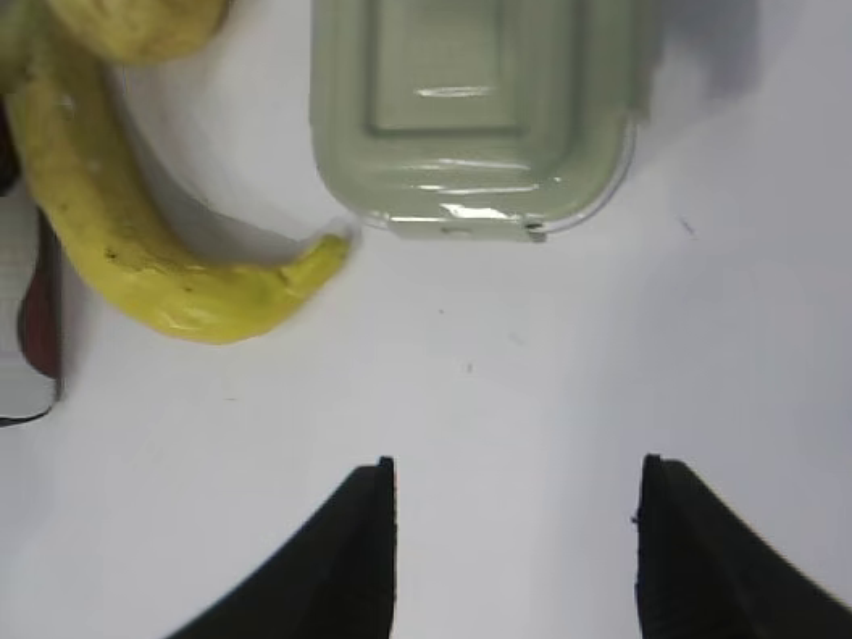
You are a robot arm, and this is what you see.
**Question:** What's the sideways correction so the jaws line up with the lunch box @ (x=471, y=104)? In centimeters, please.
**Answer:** 0.9 cm left.

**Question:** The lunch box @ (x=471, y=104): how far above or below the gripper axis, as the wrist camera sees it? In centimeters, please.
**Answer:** 4.3 cm up.

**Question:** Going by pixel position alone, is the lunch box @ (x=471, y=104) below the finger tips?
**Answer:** No.

